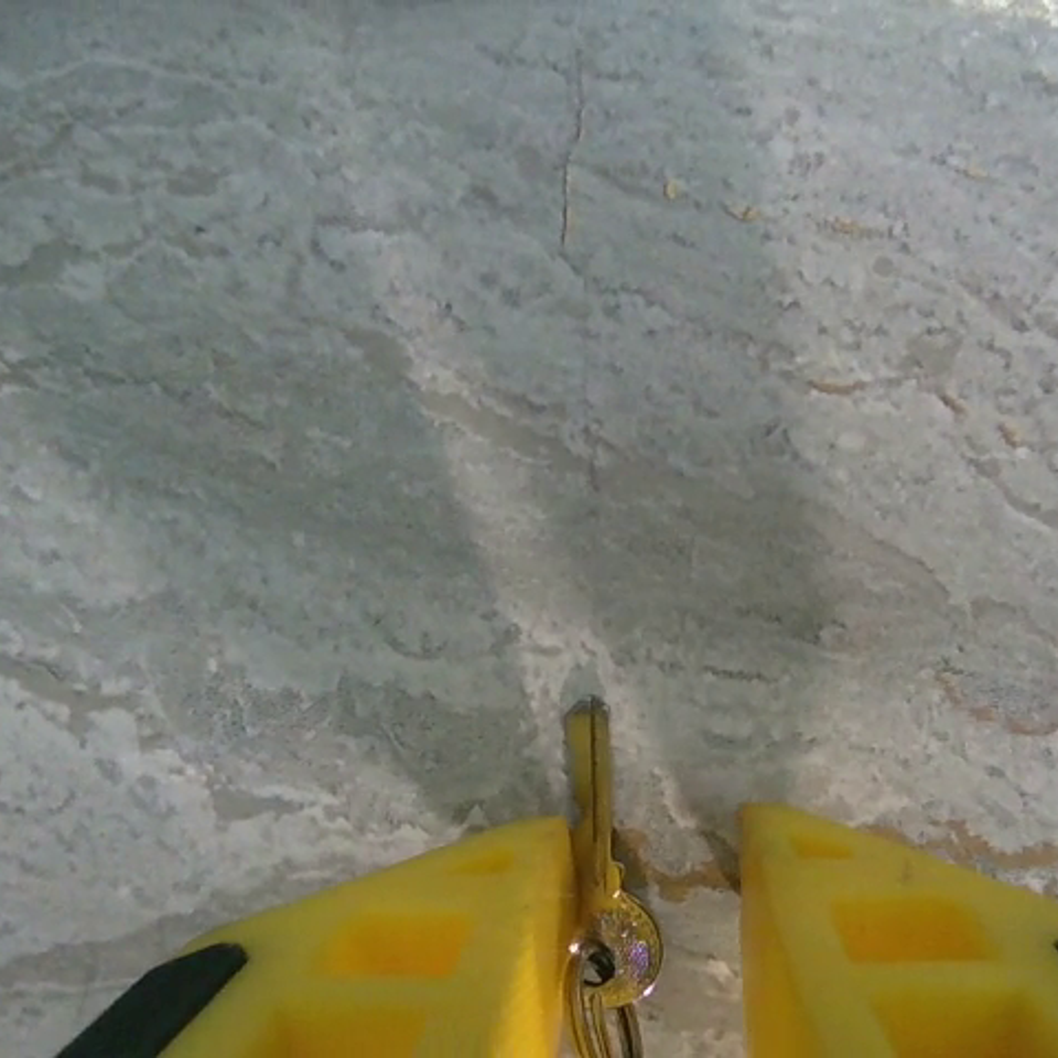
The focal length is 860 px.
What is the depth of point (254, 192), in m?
0.093
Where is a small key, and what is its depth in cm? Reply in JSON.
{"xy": [616, 924], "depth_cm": 9.3}
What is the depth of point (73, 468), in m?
0.095
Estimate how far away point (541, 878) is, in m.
0.078
